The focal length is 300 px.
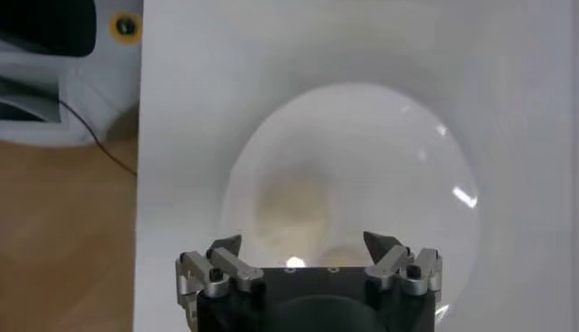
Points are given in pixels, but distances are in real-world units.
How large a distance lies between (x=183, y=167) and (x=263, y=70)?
0.468ft

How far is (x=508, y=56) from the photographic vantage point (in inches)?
16.39

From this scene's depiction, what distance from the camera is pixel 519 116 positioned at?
1.368 feet

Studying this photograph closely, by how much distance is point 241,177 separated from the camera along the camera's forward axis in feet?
1.047

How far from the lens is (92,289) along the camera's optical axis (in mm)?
963

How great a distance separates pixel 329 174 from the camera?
1.157 ft

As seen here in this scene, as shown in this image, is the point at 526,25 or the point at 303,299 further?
the point at 526,25

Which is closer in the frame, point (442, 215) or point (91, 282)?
point (442, 215)

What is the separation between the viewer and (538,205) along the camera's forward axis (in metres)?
0.420

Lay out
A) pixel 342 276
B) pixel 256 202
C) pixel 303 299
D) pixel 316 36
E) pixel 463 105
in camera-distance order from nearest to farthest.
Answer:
pixel 303 299
pixel 342 276
pixel 256 202
pixel 316 36
pixel 463 105

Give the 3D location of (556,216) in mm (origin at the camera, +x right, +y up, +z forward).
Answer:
(387, -74, 426)

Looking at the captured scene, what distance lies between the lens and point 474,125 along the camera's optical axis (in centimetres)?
40.2

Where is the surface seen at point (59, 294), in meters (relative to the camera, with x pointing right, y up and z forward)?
(-0.735, -0.410, 0.945)

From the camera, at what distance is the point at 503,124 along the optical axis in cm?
41.2

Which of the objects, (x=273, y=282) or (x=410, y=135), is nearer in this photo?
(x=273, y=282)

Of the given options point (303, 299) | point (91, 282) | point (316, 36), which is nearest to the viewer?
point (303, 299)

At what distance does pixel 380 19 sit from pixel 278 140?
209 millimetres

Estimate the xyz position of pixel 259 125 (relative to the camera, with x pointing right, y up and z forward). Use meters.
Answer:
(-0.034, 0.047, 0.345)

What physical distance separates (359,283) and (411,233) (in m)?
0.248

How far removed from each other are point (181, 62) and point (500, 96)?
41.9 centimetres

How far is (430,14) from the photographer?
394 mm

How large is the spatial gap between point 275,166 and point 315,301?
210 mm

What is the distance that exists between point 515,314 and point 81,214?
44.45 inches
